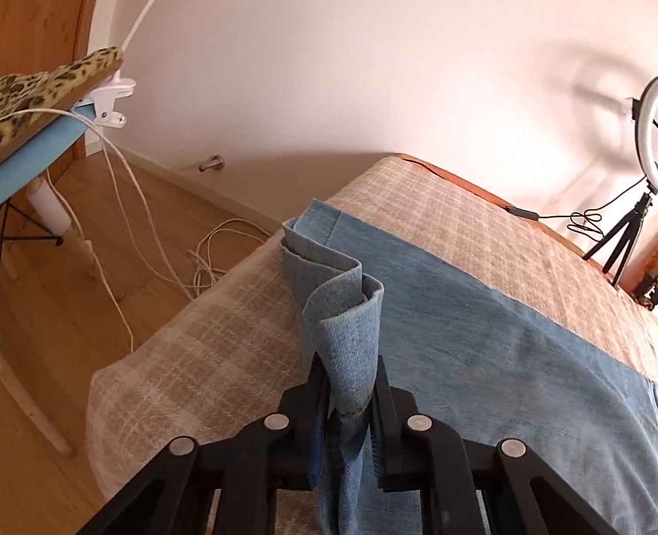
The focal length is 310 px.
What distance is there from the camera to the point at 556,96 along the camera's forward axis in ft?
1.322

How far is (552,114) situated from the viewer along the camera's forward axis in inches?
16.78

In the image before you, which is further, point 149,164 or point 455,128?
point 149,164

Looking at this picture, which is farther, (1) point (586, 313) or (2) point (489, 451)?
(1) point (586, 313)

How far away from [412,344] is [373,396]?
4.39 inches

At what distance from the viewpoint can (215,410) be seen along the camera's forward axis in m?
0.135

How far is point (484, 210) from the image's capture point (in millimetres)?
453

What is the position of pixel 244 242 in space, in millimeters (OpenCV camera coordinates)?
(-222, -67, 786)

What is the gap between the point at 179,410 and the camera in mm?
131

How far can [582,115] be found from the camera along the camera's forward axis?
39.3 cm

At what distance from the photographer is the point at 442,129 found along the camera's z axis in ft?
1.782

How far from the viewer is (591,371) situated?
0.670ft

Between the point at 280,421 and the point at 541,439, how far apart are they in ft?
0.595

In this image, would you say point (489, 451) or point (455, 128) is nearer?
point (489, 451)

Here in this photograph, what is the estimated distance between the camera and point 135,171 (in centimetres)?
93.1

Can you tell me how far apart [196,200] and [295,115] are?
41.5 cm

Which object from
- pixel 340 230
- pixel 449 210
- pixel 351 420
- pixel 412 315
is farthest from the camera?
pixel 449 210

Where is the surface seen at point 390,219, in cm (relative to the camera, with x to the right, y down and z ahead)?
(6.8, -5.3, 33.5)

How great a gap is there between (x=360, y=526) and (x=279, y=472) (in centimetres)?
8.5

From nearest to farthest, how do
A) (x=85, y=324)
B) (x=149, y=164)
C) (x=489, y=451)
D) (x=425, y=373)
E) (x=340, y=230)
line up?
(x=489, y=451), (x=425, y=373), (x=340, y=230), (x=85, y=324), (x=149, y=164)

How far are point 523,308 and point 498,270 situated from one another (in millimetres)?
69

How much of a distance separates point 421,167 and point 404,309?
403mm

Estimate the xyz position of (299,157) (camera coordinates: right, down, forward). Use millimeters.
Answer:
(-72, -261, 698)
